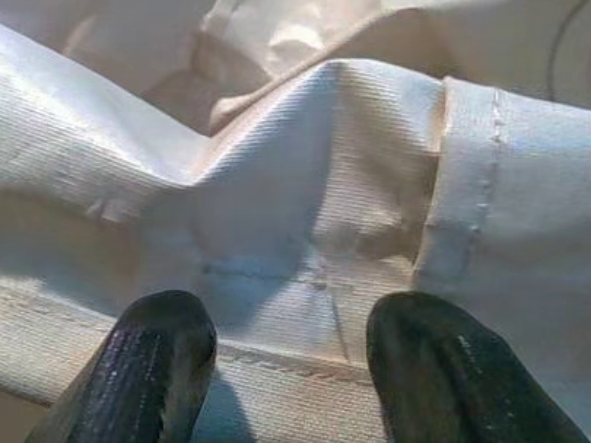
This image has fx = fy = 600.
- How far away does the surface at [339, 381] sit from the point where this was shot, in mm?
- 107 mm
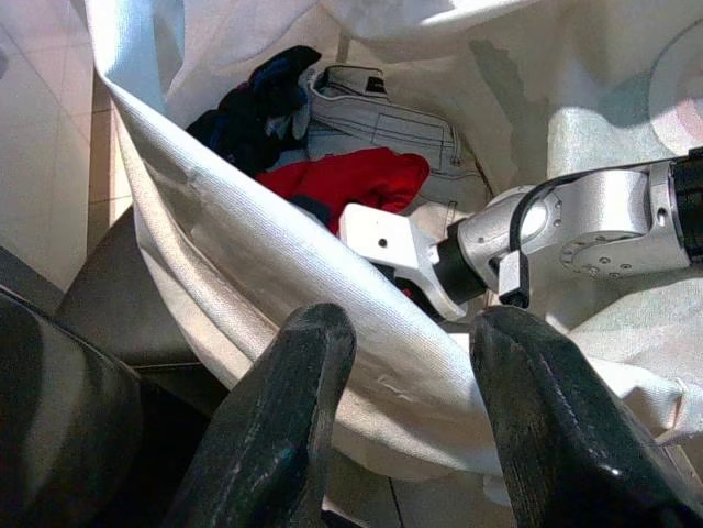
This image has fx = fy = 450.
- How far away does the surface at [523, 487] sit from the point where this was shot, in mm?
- 74 mm
